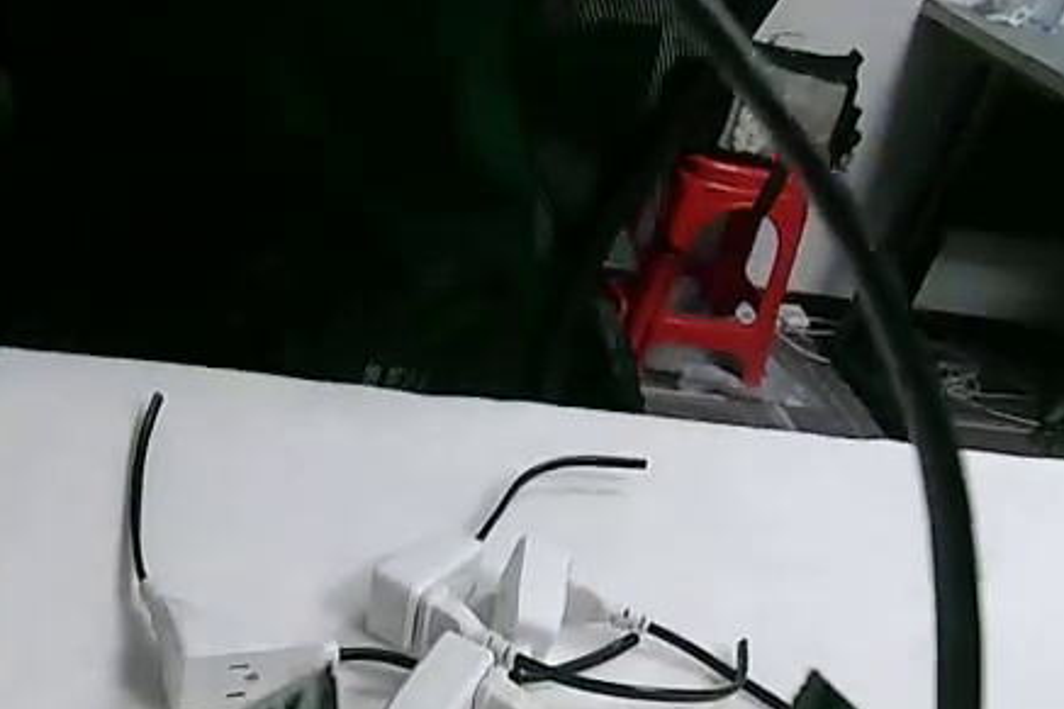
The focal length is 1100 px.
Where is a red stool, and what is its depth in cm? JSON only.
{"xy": [712, 191], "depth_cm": 154.5}
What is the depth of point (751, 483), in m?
0.461
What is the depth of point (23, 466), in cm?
39.6
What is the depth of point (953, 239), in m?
1.833
